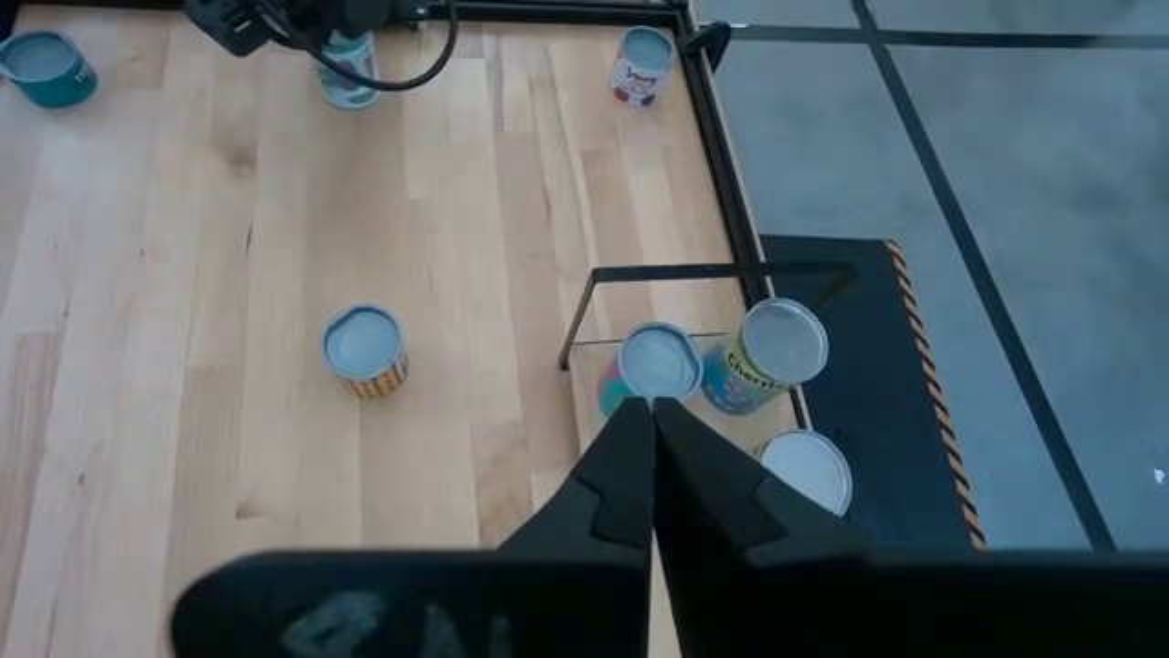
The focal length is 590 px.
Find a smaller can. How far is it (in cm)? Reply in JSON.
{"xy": [362, 344], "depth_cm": 48.4}
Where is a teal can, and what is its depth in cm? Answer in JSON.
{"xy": [46, 66], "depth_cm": 55.6}
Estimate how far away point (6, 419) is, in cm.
46.5
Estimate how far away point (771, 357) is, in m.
0.441
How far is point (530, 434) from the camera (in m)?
0.530
